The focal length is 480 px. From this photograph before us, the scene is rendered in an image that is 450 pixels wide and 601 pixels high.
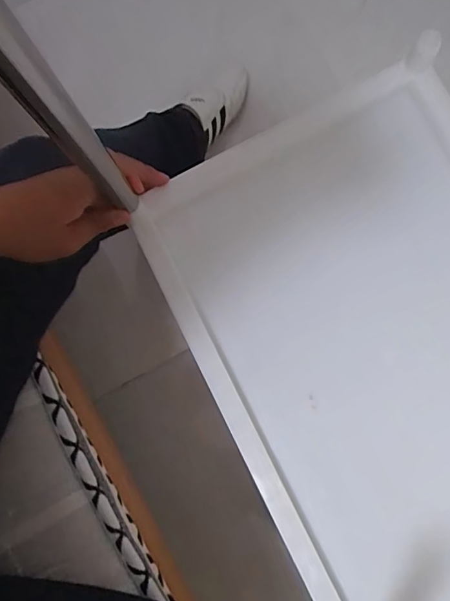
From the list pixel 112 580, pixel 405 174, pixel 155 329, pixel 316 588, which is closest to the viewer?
pixel 316 588

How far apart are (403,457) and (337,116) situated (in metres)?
0.297

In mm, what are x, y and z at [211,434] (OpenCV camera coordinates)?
(-24, 228, 814)

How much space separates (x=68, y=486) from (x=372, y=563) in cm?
28.7

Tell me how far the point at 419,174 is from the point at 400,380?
0.579 feet

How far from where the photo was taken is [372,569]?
0.391 meters

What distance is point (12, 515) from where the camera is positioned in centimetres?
45.3

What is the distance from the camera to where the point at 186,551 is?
2.422 ft

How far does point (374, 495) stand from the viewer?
0.407m

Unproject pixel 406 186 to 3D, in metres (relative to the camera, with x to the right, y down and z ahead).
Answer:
(0.155, -0.098, 0.413)

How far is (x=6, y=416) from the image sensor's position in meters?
0.446

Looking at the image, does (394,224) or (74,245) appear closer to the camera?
(74,245)

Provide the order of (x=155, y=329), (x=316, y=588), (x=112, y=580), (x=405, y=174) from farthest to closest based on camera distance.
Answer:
(x=155, y=329), (x=112, y=580), (x=405, y=174), (x=316, y=588)

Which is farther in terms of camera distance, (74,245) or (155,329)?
(155,329)

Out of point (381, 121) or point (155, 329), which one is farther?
point (155, 329)

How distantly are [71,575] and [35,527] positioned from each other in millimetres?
56

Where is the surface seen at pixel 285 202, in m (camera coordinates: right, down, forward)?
(0.054, -0.087, 0.429)

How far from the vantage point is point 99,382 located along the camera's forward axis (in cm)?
100.1

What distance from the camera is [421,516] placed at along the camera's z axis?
15.60 inches

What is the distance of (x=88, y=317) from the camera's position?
0.917 meters

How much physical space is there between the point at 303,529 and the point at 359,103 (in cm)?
36.2

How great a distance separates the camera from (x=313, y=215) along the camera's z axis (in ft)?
1.406

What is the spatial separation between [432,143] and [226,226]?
0.187 m
